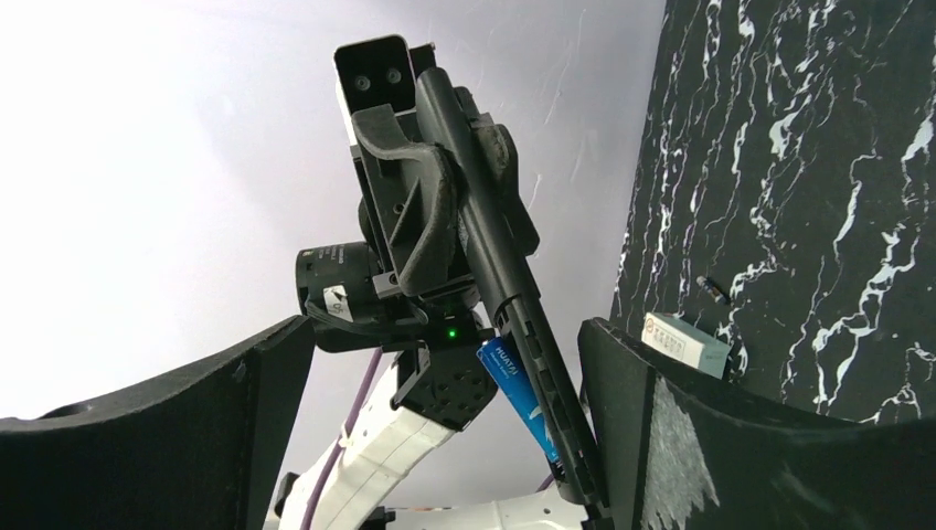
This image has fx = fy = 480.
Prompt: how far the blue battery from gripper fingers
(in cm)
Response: 2.6 cm

